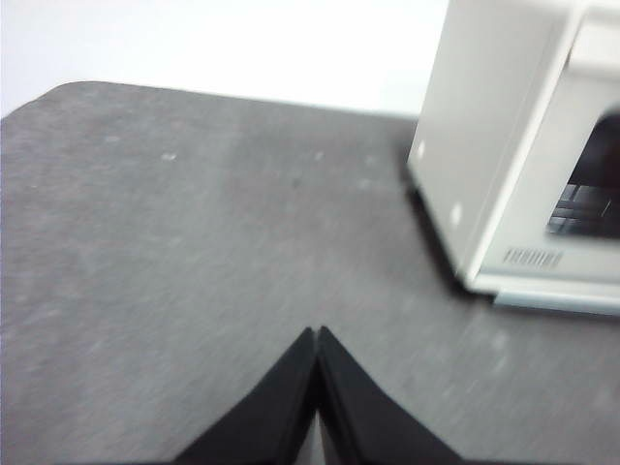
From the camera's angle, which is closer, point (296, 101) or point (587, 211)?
point (587, 211)

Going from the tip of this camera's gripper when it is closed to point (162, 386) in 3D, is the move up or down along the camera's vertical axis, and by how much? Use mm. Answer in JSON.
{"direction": "down", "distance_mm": 55}

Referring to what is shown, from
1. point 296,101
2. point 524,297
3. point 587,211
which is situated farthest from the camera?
point 296,101

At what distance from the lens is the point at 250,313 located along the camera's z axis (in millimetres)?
303

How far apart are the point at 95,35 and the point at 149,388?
595mm

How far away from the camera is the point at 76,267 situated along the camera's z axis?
31.9cm

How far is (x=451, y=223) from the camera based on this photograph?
13.59 inches

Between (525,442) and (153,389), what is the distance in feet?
0.688

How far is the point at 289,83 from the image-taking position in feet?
2.301

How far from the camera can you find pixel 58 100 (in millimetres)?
601

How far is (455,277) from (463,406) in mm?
131

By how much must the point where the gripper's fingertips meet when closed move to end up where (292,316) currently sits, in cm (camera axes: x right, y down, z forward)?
(-1.9, 2.9, 18.4)

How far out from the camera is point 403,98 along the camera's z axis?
728 millimetres

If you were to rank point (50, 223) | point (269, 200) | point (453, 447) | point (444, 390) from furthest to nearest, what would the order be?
point (269, 200), point (50, 223), point (444, 390), point (453, 447)

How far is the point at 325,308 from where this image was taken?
31.8cm

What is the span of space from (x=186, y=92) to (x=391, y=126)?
0.332 metres

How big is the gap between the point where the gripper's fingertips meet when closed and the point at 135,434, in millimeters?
152

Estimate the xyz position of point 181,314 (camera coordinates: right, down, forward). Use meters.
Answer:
(-0.091, 0.054, 0.294)

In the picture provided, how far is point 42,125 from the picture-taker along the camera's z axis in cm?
52.4

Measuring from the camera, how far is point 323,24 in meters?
0.657

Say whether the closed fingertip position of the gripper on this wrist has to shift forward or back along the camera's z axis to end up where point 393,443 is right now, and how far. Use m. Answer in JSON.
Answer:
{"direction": "back", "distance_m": 0.055}

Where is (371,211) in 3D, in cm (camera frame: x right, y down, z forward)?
(5.6, -2.2, 45.3)

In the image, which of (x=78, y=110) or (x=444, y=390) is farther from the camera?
(x=78, y=110)

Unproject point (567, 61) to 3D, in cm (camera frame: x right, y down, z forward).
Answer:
(13.3, -9.1, 23.5)

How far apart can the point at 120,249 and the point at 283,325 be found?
5.78 inches

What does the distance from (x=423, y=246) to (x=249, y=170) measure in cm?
21.4

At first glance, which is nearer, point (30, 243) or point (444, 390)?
point (444, 390)
